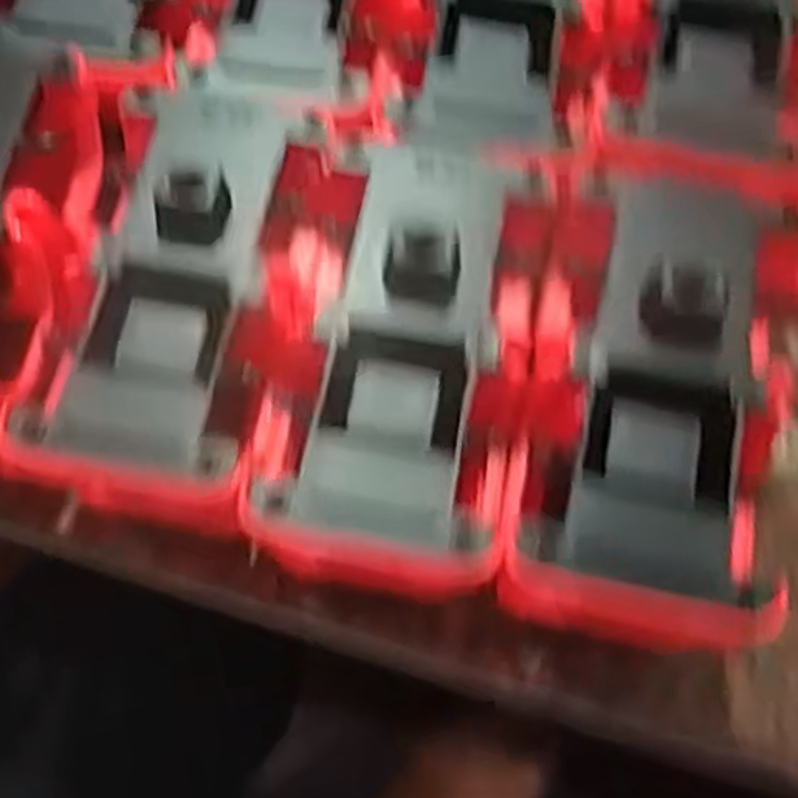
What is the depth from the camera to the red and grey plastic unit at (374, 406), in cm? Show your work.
Opposite edges: (440, 149), (359, 586)
True size across the line of sight ≈ 14.0 cm
Size in the image = √((440 − 359)² + (586 − 149)²) = 444 px
Focal length ≈ 970 px
Distance from the camera = focal length × true size / size in the image = 970 × 14.0 / 444 = 30.6 cm
